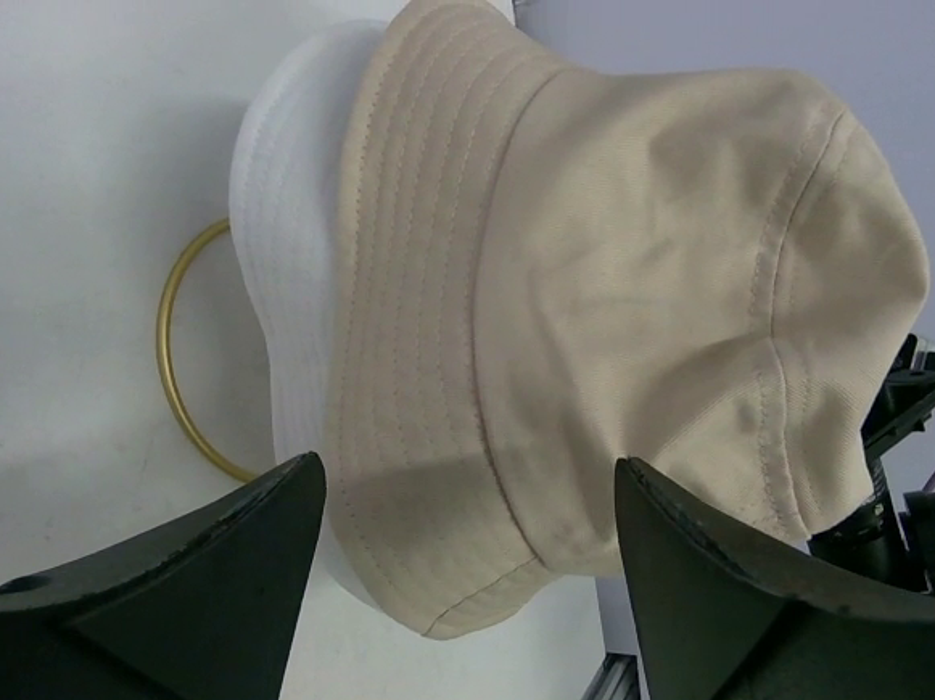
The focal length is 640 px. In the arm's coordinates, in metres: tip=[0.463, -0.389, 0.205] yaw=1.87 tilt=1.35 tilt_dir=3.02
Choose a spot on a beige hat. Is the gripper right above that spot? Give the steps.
Beige hat: pixel (625, 308)
Going straight down, the gripper lands at: (67, 485)
Offset right in the picture ≈ 0.032 m
Offset up in the picture ≈ 0.045 m
Picture right, in the arm's axes = (cos(yaw), sin(yaw)) = (cos(1.87), sin(1.87)) = (-0.295, 0.956)
Picture up, in the arm's axes = (-sin(yaw), cos(yaw)) = (-0.956, -0.295)
Move = offset right * picture right + offset up * picture up = 0.032 * (-0.295, 0.956) + 0.045 * (-0.956, -0.295) = (-0.052, 0.017) m
Goal = tip + move = (0.463, -0.389) + (-0.052, 0.017) = (0.411, -0.372) m
Length of the move = sqrt((-0.052)^2 + 0.017^2) = 0.055 m
Lined up (within 0.02 m)? 0.055 >= 0.02, so no
